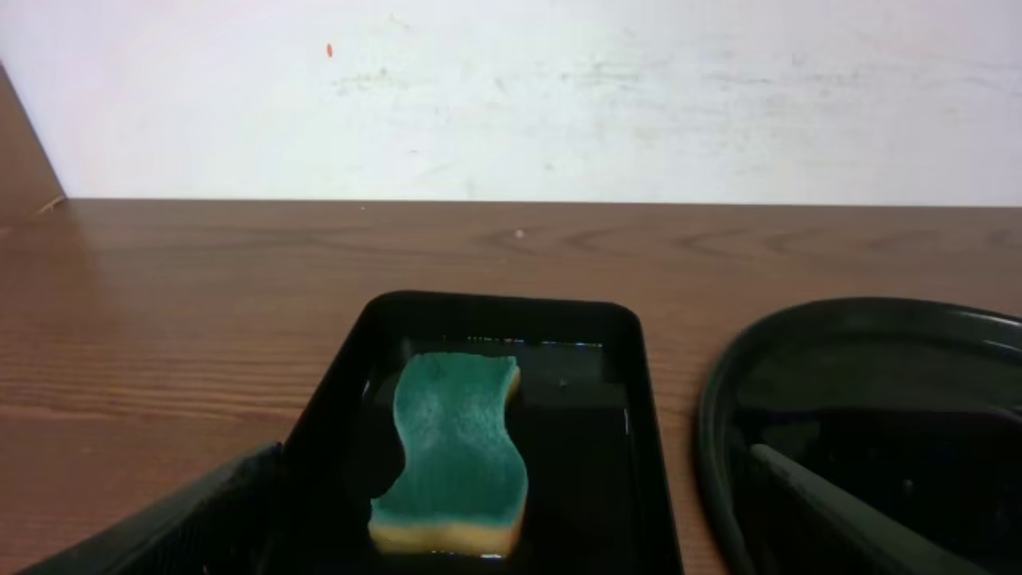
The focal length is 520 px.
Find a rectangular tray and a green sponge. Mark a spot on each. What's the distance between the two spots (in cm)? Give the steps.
Rectangular tray: pixel (598, 527), depth ≈ 25.8 cm
Green sponge: pixel (449, 508), depth ≈ 23.7 cm
Gap across the image ≈ 7.4 cm
Depth gap = 25.8 - 23.7 = 2.1 cm
Distance = √(gap across the image² + depth gap²) = √(7.4² + 2.1²) = 7.7 cm
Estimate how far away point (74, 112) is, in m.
0.545
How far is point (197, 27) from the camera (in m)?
0.502
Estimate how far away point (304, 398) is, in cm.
33.6
